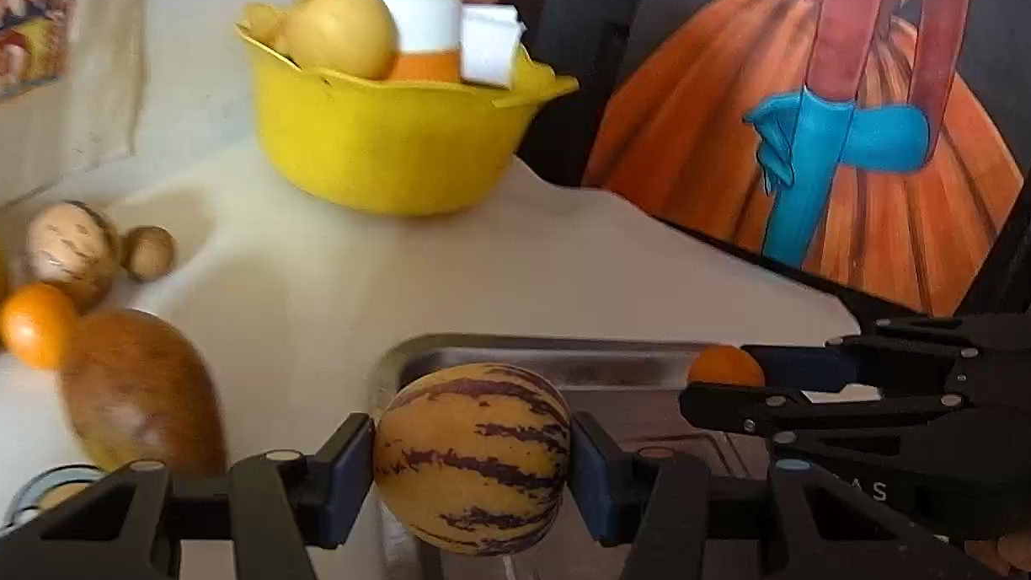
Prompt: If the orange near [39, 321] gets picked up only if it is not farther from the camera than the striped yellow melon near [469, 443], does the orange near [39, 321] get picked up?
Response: No.

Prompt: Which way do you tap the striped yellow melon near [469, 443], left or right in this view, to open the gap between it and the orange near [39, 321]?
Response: Right.

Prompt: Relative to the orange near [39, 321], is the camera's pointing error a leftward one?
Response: No.

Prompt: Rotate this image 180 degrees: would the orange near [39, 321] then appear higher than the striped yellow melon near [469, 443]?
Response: No.

